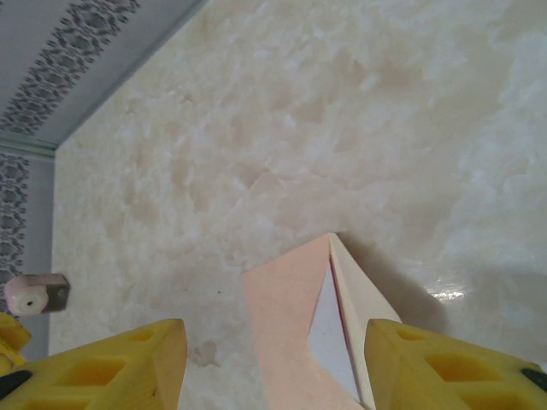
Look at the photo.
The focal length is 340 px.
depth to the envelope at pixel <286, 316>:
29.3cm
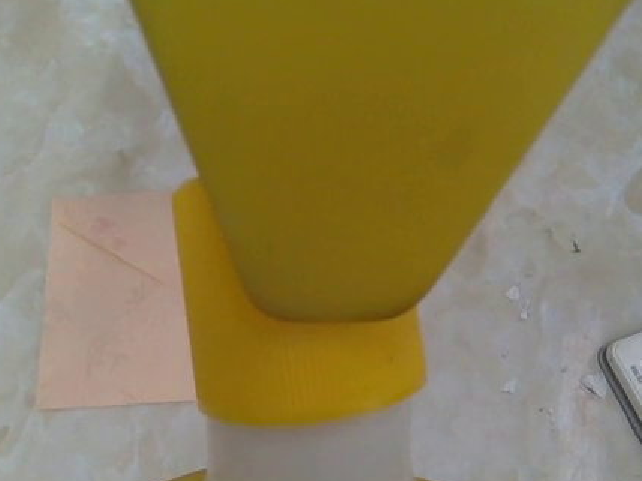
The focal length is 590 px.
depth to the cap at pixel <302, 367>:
5.6cm
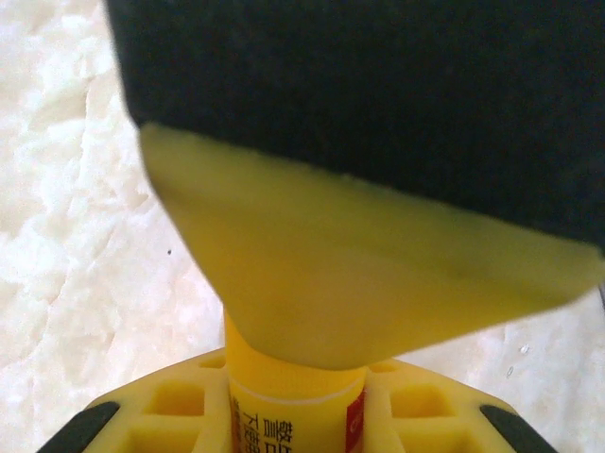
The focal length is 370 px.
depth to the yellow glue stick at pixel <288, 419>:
5.9cm
